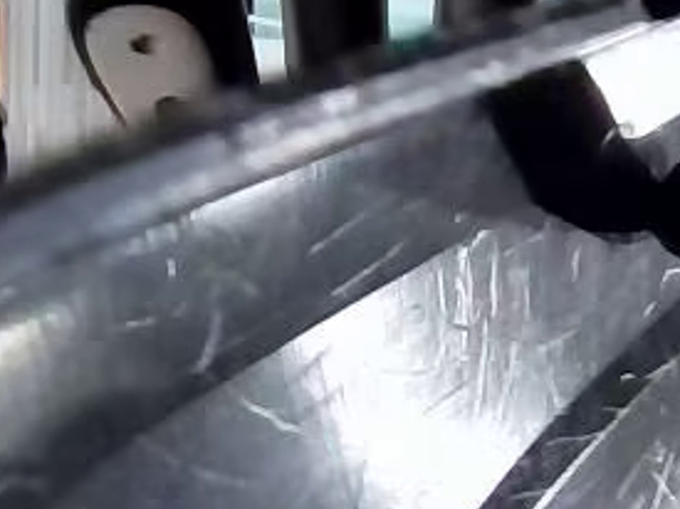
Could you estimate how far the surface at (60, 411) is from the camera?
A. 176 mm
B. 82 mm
B

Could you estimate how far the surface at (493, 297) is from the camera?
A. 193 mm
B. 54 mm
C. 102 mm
C

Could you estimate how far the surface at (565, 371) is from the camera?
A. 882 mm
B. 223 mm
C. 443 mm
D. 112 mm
D

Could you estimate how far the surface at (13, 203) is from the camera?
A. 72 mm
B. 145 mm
A

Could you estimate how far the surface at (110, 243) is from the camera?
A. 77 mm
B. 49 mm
A

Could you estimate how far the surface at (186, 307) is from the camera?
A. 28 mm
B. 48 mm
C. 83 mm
C

